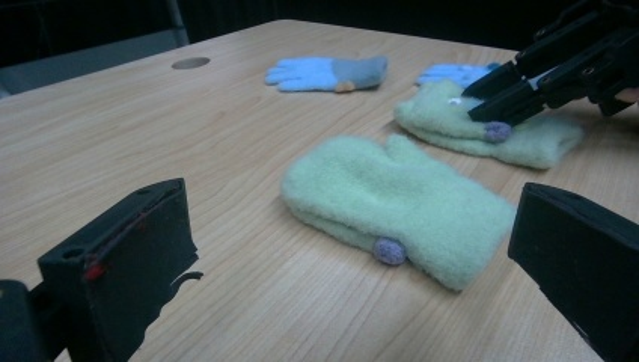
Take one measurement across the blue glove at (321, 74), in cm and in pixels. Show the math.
True size ≈ 12.9 cm
Endpoints: (265, 75), (384, 73)
Size in the image = sqrt((384 - 265)^2 + (75 - 73)^2) = 119 px
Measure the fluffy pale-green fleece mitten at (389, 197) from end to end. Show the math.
True size ≈ 10.6 cm
Endpoints: (306, 154), (493, 251)
Size in the image = sqrt((493 - 306)^2 + (251 - 154)^2) = 211 px
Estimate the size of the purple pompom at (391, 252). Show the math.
True size ≈ 1.4 cm
Endpoints: (376, 244), (404, 259)
Size in the image = sqrt((404 - 376)^2 + (259 - 244)^2) = 32 px
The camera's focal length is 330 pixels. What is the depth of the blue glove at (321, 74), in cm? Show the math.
Distance from the camera = focal length * true size / size in the image = 330 * 12.9 / 119 = 35.8 cm
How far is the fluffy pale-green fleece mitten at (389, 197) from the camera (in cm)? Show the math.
Distance from the camera = focal length * true size / size in the image = 330 * 10.6 / 211 = 16.6 cm
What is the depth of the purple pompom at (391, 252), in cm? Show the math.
Distance from the camera = focal length * true size / size in the image = 330 * 1.4 / 32 = 14.4 cm
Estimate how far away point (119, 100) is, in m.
0.344
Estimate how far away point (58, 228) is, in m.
0.191
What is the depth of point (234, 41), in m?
0.507
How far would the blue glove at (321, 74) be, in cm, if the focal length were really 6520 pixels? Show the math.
Distance from the camera = focal length * true size / size in the image = 6520 * 12.9 / 119 = 706.8 cm
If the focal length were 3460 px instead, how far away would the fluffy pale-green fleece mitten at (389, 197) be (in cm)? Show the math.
Distance from the camera = focal length * true size / size in the image = 3460 * 10.6 / 211 = 173.8 cm
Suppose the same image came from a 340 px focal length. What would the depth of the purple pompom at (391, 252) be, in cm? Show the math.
Distance from the camera = focal length * true size / size in the image = 340 * 1.4 / 32 = 14.9 cm
